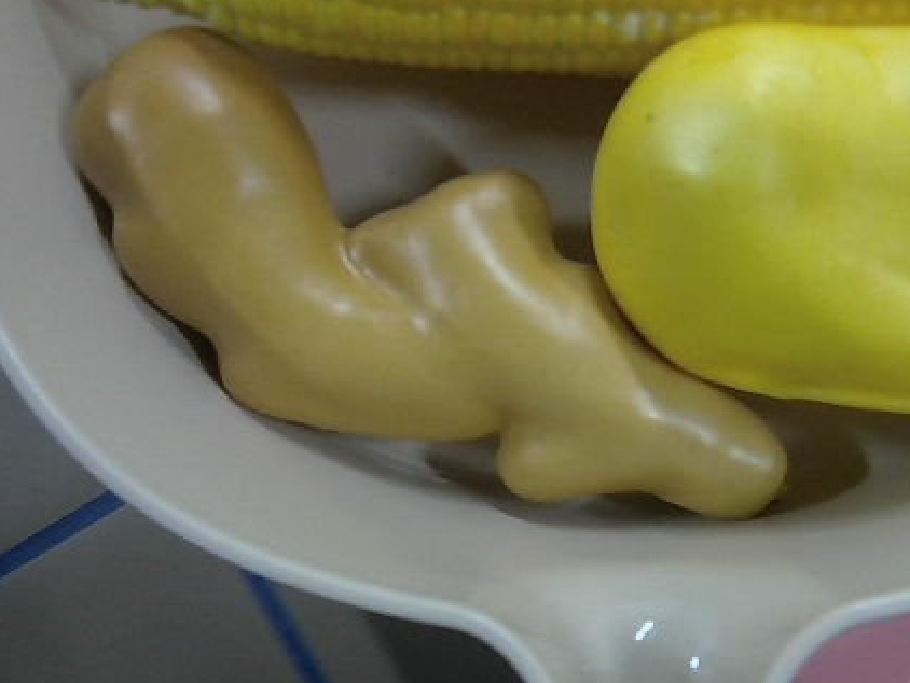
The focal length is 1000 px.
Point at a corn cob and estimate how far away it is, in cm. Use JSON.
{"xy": [466, 9], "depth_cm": 15.6}
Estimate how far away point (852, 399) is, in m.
0.16
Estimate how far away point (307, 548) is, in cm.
14.6
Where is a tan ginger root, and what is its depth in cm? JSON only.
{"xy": [438, 322], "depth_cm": 16.4}
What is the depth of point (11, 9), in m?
0.16
